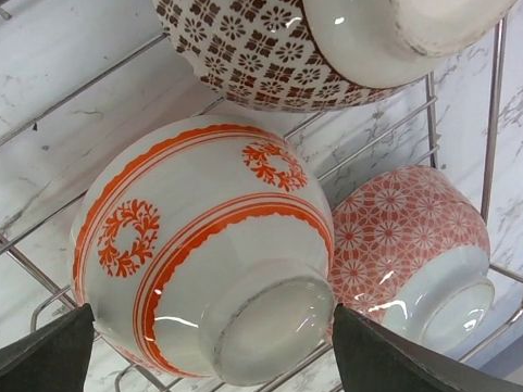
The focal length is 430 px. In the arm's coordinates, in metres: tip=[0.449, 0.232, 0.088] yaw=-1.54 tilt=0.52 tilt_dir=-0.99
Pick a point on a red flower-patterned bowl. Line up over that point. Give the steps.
Red flower-patterned bowl: pixel (410, 264)
Where the gripper would land: (211, 318)
Gap right in the picture ≈ 0.103 m
Gap up in the picture ≈ -0.011 m, after correcting for the viewing angle (in raw pixels, the point is above the landing spot)
Picture right, in the arm's axes = (cos(yaw), sin(yaw)) = (cos(-1.54), sin(-1.54)) = (0.031, -1.000)
Picture up, in the arm's axes = (-sin(yaw), cos(yaw)) = (1.000, 0.031)
Move = gap right * picture right + gap up * picture up = 0.103 * (0.031, -1.000) + (-0.011) * (1.000, 0.031) = (-0.008, -0.103) m
Goal = tip + move = (0.449, 0.232) + (-0.008, -0.103) = (0.441, 0.129) m
Distance to move = sqrt((-0.008)^2 + (-0.103)^2) = 0.103 m
Lined up already (within 0.02 m)? 0.103 >= 0.02, so no
